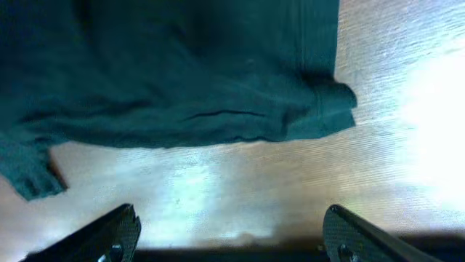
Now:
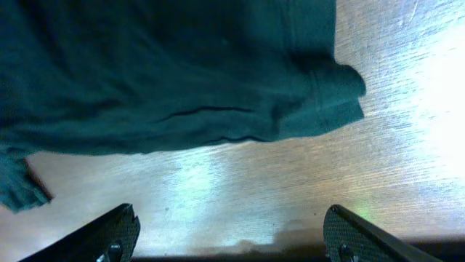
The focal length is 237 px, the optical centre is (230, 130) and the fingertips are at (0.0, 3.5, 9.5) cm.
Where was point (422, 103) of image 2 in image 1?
[401, 116]
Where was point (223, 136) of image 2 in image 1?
[238, 136]
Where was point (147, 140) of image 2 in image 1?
[170, 136]
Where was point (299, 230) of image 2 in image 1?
[296, 224]
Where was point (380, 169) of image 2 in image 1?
[367, 170]
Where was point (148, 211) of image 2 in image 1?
[159, 203]
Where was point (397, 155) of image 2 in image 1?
[381, 158]
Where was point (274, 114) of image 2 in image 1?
[283, 119]
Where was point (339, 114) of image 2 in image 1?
[336, 122]
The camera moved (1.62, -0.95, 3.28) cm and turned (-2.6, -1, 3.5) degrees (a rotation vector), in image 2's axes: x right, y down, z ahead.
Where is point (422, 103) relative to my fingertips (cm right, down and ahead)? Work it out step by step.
In image 1: (401, 116)
Lens distortion: small
Corrected for the turn = (401, 116) rotated by (2.6, 1, -3.5) degrees = (407, 94)
Shift in x = 407 - 422 = -15 px
Pixels from centre = 407 - 230 = 177 px
Depth = (focal length * move right - pixels from centre * move ahead) / shift = (237 * 1.62 - 177 * 3.28) / (-15) = (383.94 - 580.56) / (-15) = -196.62 / (-15) = 13.1 cm
Right of the camera ~ 10.8 cm
Down from the camera ~ -1.5 cm
Offset = (right, down, depth) - fingertips = (10.8, -1.5, 13.1) - (0.0, 3.5, 9.5) = (10.8, -5.0, 3.6) cm
Between the fingers? no
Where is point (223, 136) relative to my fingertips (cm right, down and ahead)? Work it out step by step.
In image 1: (238, 136)
Lens distortion: small
Corrected for the turn = (238, 136) rotated by (2.6, 1, -3.5) degrees = (242, 125)
Shift in x = 242 - 223 = 19 px
Pixels from centre = 242 - 230 = 12 px
Depth = (focal length * move right - pixels from centre * move ahead) / shift = (237 * 1.62 - 12 * 3.28) / 19 = (383.94 - 39.36) / 19 = 344.58 / 19 = 18.1 cm
Right of the camera = (x - centre x) * depth / focal length = (223 - 230) * 18.1 / 237 = -0.5 cm
Down from the camera = (y - centre y) * depth / focal length = (136 - 130) * 18.1 / 237 = 0.5 cm
Offset = (right, down, depth) - fingertips = (-0.5, 0.5, 18.1) - (0.0, 3.5, 9.5) = (-0.5, -3.0, 8.6) cm
Between the fingers? no
